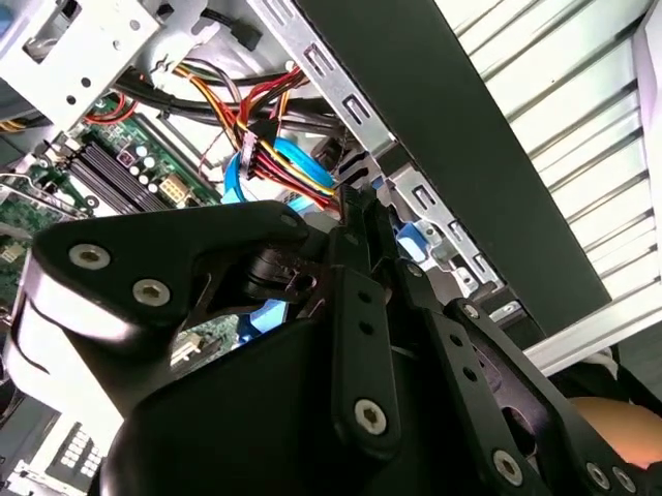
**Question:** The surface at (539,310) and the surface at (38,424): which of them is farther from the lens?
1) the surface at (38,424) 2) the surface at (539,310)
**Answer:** 1) the surface at (38,424)

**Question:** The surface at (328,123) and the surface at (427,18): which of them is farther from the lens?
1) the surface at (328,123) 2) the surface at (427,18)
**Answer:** 1) the surface at (328,123)

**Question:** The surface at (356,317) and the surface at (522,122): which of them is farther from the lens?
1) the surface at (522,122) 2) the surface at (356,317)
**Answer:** 1) the surface at (522,122)

